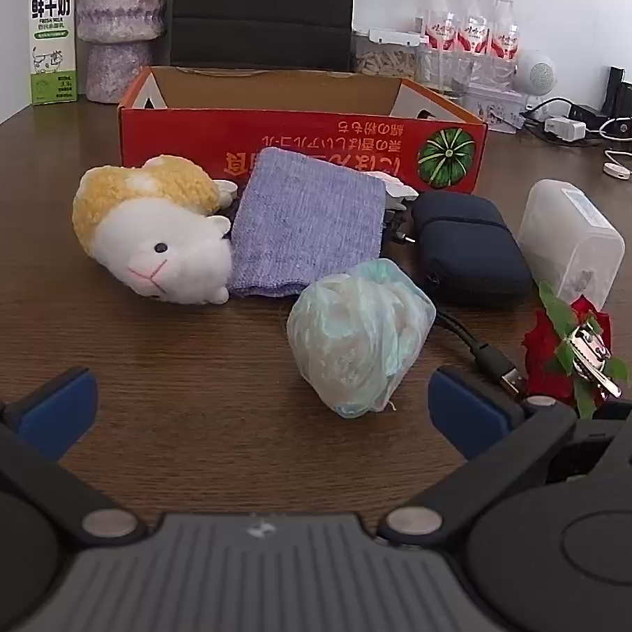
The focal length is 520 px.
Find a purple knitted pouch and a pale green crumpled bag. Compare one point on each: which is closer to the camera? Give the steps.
Purple knitted pouch: pixel (307, 222), depth ≈ 32.6 cm
Pale green crumpled bag: pixel (358, 333), depth ≈ 20.6 cm
Compare the depths: 20.6 < 32.6
Closer: pale green crumpled bag
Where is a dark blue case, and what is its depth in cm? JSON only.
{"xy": [469, 246], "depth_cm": 31.5}
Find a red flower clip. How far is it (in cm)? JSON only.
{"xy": [571, 350], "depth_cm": 21.0}
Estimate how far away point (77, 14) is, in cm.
67.7
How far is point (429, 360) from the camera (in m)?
0.259
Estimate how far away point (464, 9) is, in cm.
74.8
